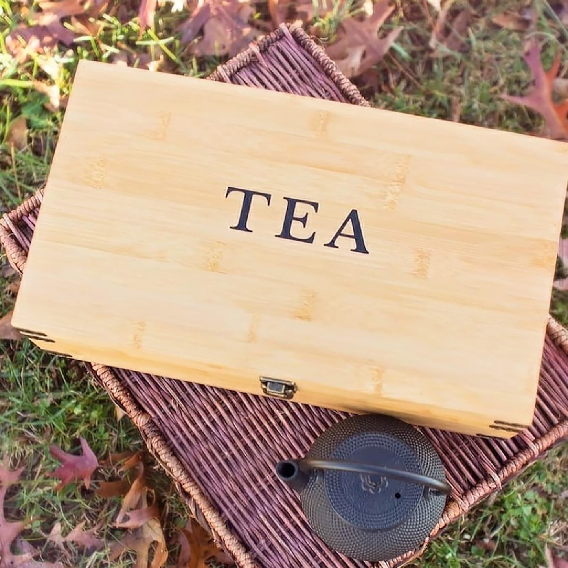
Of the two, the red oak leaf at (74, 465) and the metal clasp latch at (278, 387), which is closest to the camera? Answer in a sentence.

Checking the red oak leaf at (74, 465) against the metal clasp latch at (278, 387), the one with less depth is the metal clasp latch.

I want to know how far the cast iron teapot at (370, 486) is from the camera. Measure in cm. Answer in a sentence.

The cast iron teapot at (370, 486) lies at roughly 72.5 centimeters from the camera.

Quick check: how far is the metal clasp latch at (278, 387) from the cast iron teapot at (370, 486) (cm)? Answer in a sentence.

Taking depth into account, the metal clasp latch at (278, 387) and the cast iron teapot at (370, 486) are 10.5 centimeters apart.

